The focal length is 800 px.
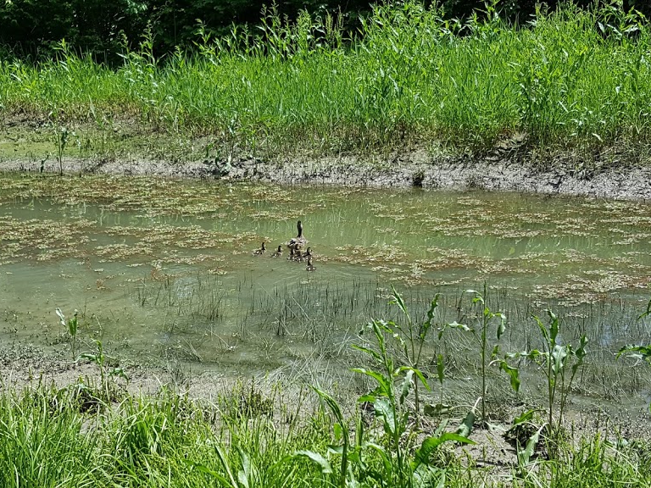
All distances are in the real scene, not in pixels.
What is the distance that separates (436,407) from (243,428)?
2.75 ft

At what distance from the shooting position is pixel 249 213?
746cm

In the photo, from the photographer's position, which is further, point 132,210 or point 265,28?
point 265,28

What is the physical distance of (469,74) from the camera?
8970 millimetres

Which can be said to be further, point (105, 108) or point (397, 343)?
point (105, 108)

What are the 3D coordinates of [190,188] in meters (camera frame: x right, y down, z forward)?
(-1.44, -0.59, 8.47)

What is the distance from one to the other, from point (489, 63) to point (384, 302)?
4984 millimetres

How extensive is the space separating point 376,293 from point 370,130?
3.91 metres

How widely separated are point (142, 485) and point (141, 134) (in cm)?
796

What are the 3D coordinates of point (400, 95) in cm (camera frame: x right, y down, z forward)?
(82, -163, 879)

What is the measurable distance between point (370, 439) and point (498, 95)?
6.34m

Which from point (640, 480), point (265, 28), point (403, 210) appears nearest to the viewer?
point (640, 480)

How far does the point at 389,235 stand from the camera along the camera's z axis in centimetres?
663

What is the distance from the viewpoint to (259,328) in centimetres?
462

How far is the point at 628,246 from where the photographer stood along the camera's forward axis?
6.15 m

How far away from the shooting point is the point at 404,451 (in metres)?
2.51

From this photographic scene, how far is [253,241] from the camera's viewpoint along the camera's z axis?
6496 mm

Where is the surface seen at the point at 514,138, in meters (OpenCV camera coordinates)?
(1.95, -1.09, 8.32)

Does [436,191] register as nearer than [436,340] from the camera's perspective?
No

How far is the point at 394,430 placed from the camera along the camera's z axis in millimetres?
2228

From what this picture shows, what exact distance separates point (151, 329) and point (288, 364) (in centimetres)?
100

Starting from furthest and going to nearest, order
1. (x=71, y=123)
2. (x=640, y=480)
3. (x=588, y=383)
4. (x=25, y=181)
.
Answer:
(x=71, y=123)
(x=25, y=181)
(x=588, y=383)
(x=640, y=480)

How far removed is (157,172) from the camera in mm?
9123
